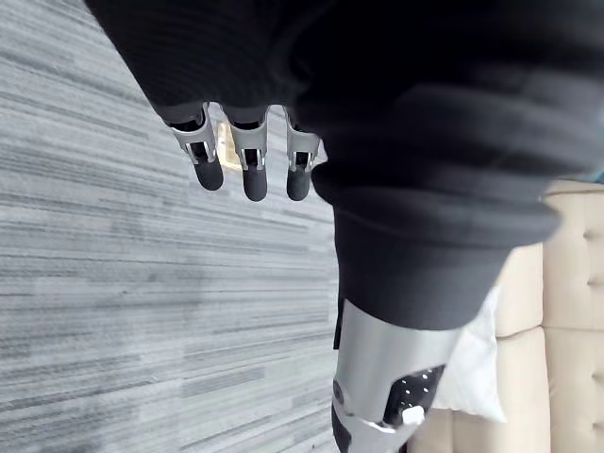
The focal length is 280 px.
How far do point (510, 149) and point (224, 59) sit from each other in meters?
0.065

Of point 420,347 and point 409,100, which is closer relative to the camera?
point 409,100

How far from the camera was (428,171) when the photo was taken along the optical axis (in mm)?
50

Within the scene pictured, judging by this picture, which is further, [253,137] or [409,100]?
[253,137]

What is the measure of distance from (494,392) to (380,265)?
133.4 centimetres

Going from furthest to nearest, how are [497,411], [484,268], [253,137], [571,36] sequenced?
[497,411] > [253,137] > [484,268] > [571,36]

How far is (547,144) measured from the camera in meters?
0.048

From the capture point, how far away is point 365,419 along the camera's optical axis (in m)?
0.083

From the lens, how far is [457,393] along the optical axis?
111.9 cm

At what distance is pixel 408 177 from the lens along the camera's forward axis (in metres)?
0.051

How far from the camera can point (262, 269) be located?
0.767m

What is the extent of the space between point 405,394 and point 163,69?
0.104 metres

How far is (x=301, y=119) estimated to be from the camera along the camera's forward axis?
0.071 m

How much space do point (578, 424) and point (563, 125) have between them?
177.1 centimetres

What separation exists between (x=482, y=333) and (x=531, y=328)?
10.45 inches

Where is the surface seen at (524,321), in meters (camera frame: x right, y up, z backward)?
(0.855, -0.344, -1.142)

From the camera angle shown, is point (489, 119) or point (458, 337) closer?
point (489, 119)

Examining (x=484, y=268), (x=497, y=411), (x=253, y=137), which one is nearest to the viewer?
(x=484, y=268)

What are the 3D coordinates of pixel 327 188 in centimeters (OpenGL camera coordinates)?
(0.4, 1.1, -6.4)

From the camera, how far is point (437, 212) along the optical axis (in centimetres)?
5.0

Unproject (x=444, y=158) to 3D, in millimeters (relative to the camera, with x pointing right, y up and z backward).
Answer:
(23, 13, -49)

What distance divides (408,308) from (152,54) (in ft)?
0.265

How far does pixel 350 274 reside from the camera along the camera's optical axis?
0.067m
